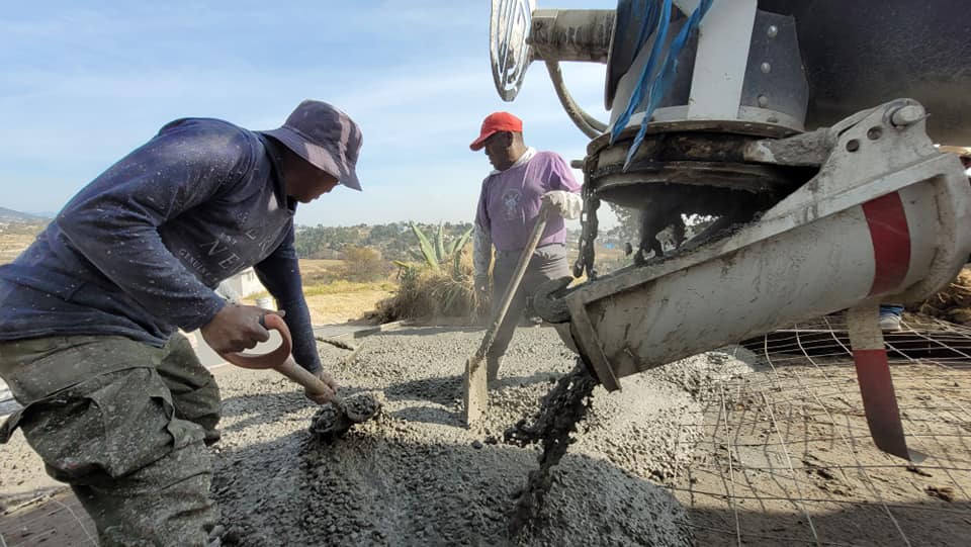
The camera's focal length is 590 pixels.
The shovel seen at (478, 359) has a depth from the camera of 3.4m.
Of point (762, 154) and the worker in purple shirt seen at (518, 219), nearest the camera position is point (762, 154).
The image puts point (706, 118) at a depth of 1.6m.
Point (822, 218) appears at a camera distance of 1.5m.
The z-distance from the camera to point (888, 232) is 1.5m.
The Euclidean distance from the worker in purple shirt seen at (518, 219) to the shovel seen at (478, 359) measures 1.1m.
